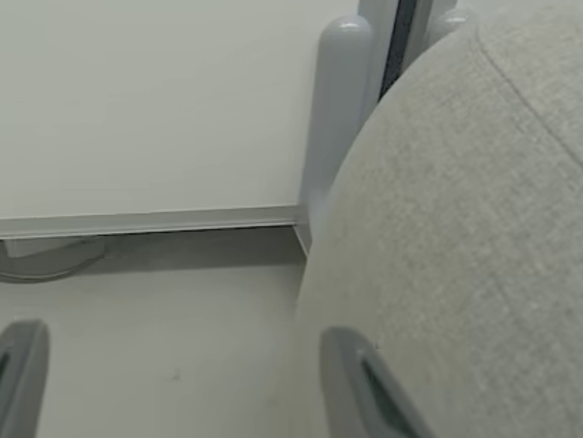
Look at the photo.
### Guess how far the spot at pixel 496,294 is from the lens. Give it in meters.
~0.177 meters.

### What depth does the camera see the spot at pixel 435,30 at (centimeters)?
~55.8 centimeters.

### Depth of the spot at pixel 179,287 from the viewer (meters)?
~0.639 meters.

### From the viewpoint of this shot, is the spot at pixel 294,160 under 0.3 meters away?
No.

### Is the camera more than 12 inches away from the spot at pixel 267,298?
Yes.

